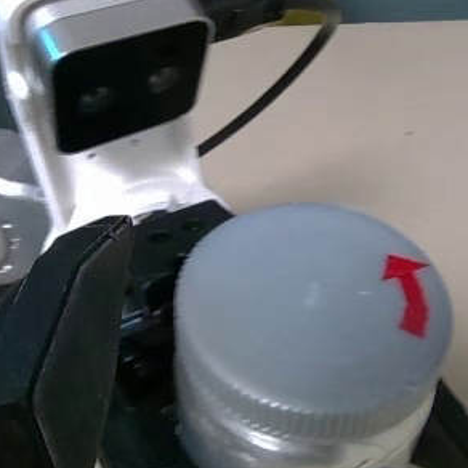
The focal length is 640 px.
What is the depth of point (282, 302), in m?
0.119
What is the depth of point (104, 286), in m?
0.107
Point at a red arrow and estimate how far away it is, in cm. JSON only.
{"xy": [401, 270], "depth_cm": 12.5}
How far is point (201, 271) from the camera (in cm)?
12.6
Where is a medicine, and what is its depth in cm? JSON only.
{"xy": [313, 313], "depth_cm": 11.7}
